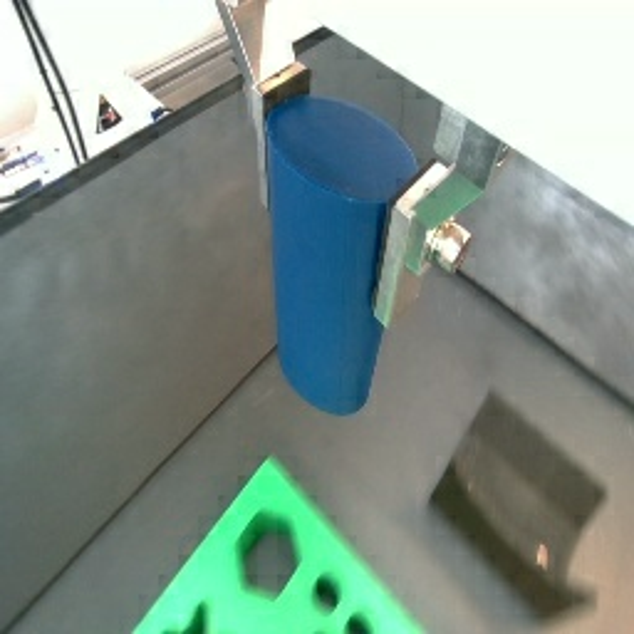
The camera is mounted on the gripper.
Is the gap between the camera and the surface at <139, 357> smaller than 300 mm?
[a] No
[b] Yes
a
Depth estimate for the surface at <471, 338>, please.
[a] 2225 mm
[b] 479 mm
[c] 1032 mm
b
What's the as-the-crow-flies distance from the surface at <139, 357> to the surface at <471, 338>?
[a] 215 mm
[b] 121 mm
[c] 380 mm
c
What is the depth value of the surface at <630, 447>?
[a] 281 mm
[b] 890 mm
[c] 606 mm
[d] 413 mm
d
